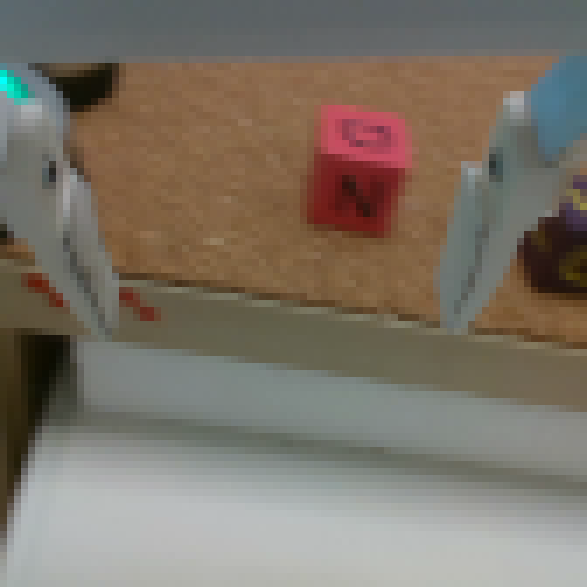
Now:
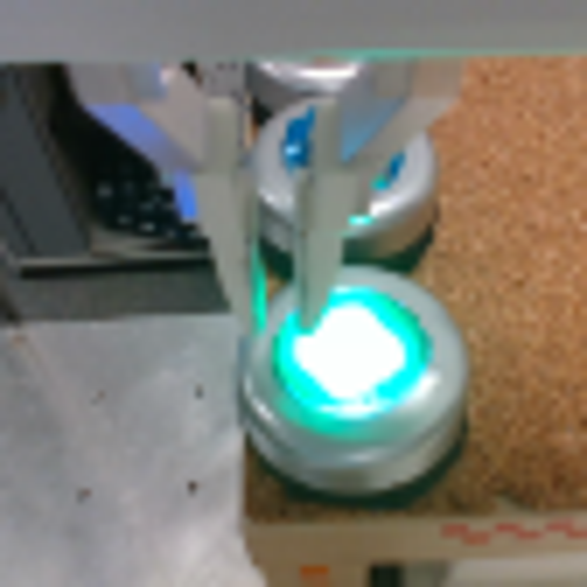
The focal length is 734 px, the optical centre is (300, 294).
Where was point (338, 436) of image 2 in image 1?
out of view
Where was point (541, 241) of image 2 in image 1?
[204, 121]
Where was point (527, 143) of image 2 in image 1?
[230, 63]
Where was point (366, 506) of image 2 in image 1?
out of view
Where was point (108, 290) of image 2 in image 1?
out of view
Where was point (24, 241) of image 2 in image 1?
out of view
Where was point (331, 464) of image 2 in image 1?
out of view
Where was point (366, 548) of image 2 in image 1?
out of view
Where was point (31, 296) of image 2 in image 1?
out of view
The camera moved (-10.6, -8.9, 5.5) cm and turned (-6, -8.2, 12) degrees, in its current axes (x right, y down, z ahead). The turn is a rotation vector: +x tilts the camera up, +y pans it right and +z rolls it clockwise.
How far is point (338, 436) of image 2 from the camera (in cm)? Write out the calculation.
Match in image 1: out of view, so can't triangulate
Depth by eye ≈ 19.9 cm
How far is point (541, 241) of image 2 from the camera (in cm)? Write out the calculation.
Match in image 1: (204, 121)
Lens distortion: small
Without the rotation = (204, 121) rotated by (6, 8.2, -12) degrees = (265, 54)
Shift in x = 265 − 541 = -276 px
Pixels from centre = 265 − 300 = -35 px
Depth = (focal length × move right − pixels from centre × move ahead) / shift = (734 × (-10.6) − (-35) × 5.5) / (-276) = (-7780.4 − (-192.5)) / (-276) = -7587.9 / (-276) = 27.5 cm
